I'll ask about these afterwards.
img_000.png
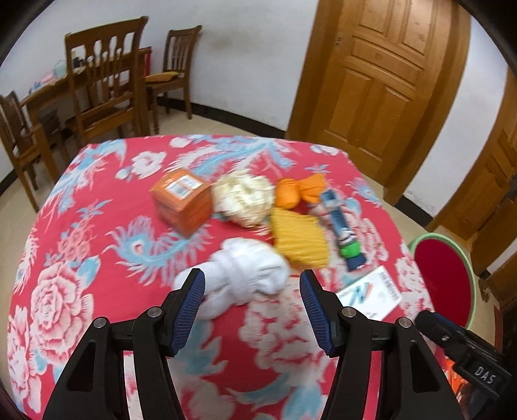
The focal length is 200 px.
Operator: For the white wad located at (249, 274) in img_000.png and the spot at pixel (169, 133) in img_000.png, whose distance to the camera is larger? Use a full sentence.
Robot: Seen from the camera, of the white wad located at (249, 274) in img_000.png and the spot at pixel (169, 133) in img_000.png the further one is the spot at pixel (169, 133) in img_000.png.
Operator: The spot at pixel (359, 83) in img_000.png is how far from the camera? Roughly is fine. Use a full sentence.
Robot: The spot at pixel (359, 83) in img_000.png is at a depth of 1.01m.
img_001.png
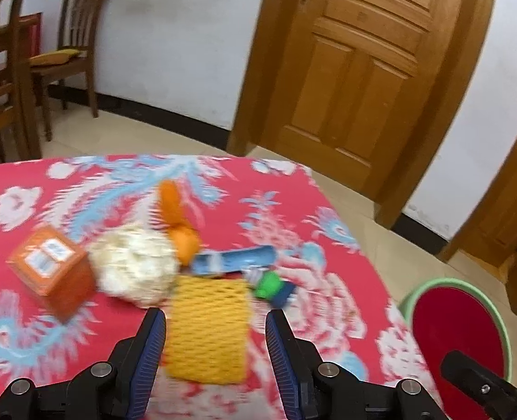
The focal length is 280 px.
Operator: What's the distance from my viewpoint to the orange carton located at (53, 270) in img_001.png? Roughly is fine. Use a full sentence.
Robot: The distance from the camera to the orange carton located at (53, 270) in img_001.png comes out to 0.14m.
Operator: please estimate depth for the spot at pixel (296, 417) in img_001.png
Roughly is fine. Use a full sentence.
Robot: The estimated depth of the spot at pixel (296, 417) in img_001.png from the camera is 0.06m.
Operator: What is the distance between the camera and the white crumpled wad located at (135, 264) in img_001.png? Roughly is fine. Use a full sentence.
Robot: Looking through the camera, the white crumpled wad located at (135, 264) in img_001.png is about 0.17m away.
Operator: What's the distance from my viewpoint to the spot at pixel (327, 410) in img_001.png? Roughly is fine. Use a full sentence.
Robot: The distance between the lens and the spot at pixel (327, 410) in img_001.png is 0.06m.
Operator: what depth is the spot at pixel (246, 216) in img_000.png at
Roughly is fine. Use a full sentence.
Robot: The camera depth at the spot at pixel (246, 216) in img_000.png is 0.19m.
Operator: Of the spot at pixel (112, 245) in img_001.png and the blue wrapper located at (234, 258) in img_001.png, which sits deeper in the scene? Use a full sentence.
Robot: Comparing the spot at pixel (112, 245) in img_001.png with the blue wrapper located at (234, 258) in img_001.png, the object at greater depth is the blue wrapper located at (234, 258) in img_001.png.
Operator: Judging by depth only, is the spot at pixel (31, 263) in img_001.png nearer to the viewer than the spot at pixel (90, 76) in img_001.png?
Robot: yes
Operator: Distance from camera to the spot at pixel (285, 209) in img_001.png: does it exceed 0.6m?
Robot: no
